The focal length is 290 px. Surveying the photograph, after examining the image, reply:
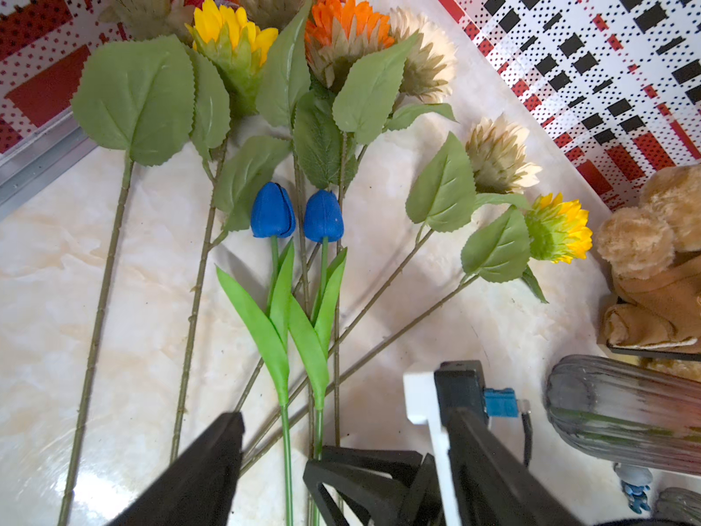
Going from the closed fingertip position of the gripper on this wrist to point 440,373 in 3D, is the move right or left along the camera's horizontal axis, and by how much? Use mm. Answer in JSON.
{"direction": "right", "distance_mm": 54}

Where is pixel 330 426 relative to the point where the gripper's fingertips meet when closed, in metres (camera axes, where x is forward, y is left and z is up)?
(0.160, 0.015, -0.083)

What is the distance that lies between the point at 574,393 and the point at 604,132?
14.56 inches

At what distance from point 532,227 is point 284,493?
0.352m

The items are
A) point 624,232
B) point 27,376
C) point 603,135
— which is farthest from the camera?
point 603,135

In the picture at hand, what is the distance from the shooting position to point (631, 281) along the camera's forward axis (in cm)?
38.6

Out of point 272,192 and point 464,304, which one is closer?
point 272,192

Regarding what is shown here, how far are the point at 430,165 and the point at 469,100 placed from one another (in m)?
0.162

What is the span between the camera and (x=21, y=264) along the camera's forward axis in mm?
191

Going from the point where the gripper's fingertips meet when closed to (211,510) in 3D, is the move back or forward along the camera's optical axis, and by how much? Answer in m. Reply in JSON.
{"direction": "back", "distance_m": 0.019}

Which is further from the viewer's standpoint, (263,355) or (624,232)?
(624,232)

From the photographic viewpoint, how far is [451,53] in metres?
0.297

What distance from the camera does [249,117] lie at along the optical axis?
268 mm

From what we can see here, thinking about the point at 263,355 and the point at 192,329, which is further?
the point at 263,355

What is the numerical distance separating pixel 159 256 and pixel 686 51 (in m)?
0.593

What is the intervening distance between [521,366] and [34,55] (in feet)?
1.704

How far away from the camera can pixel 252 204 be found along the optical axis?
0.245 meters

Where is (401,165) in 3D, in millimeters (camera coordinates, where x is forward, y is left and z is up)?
(333, -58, 103)

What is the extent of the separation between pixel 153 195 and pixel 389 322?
230 millimetres

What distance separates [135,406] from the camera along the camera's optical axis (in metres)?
0.204

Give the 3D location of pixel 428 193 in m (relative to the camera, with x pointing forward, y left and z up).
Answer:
(0.301, -0.079, 0.066)

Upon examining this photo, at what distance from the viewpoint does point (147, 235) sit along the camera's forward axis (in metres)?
0.223

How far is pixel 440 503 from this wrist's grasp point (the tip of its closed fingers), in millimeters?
138

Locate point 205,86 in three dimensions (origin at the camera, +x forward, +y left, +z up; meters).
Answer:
(0.207, 0.104, 0.118)

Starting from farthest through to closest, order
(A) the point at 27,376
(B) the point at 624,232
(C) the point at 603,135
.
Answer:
(C) the point at 603,135, (B) the point at 624,232, (A) the point at 27,376

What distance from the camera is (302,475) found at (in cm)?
22.2

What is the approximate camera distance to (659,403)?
278 mm
